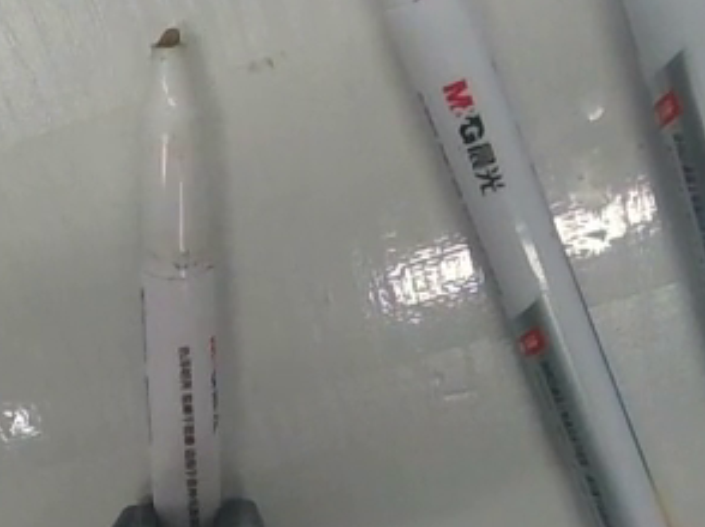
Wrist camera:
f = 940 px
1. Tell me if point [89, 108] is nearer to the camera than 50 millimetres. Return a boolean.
false
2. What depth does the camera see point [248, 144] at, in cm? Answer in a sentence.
The distance between the lens and point [248, 144] is 12.5 centimetres.
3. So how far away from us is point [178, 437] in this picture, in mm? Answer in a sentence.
Point [178, 437] is at a depth of 128 millimetres.
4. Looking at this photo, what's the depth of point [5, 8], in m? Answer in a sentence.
Point [5, 8] is at a depth of 0.116 metres.
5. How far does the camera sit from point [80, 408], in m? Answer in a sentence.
From where the picture was taken, point [80, 408] is about 0.135 metres away.
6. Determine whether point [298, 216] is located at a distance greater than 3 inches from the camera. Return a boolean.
true
